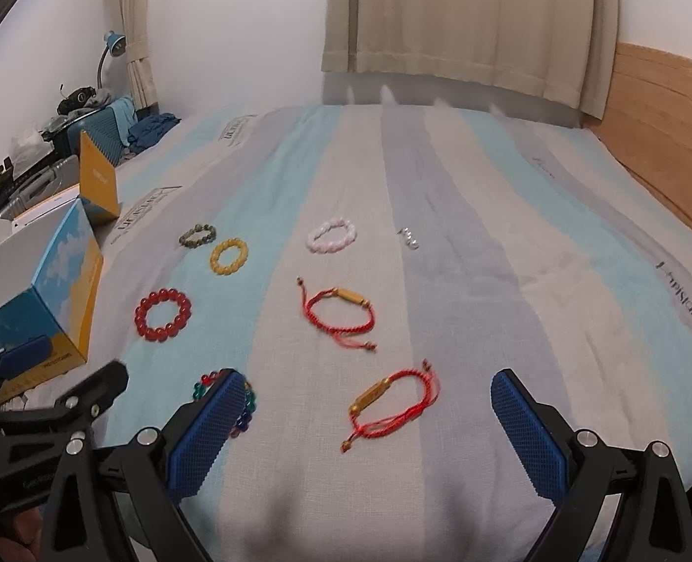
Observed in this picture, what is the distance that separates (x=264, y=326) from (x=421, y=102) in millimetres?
1197

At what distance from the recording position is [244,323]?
0.292 m

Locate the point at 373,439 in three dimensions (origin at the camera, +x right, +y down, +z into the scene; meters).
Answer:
(0.018, 0.116, 0.203)

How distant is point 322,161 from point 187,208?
0.323m

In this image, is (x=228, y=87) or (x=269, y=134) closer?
(x=269, y=134)

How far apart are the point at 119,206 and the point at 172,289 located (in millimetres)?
409

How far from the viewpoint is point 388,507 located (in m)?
0.163

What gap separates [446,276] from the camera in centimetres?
33.6

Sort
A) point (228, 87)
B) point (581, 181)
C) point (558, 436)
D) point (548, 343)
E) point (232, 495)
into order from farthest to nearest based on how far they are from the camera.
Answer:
point (228, 87), point (581, 181), point (548, 343), point (232, 495), point (558, 436)

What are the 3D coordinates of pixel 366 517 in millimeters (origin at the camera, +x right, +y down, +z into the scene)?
(10, 158, 158)

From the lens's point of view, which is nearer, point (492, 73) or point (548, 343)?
point (548, 343)

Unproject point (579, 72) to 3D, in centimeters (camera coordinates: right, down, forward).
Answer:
(93.8, -88.8, 75.6)

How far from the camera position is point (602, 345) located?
24.4cm

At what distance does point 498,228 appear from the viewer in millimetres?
422

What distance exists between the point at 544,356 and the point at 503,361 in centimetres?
4.8

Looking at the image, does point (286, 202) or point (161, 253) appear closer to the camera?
point (161, 253)

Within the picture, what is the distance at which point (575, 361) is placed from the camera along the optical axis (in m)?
0.235

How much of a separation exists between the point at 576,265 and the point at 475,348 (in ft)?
0.803

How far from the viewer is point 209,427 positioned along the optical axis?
0.079 m

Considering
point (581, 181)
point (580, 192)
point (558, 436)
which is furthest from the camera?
point (581, 181)

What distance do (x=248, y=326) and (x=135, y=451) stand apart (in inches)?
9.26

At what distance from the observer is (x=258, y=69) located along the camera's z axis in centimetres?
101.6

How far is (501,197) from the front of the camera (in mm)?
525
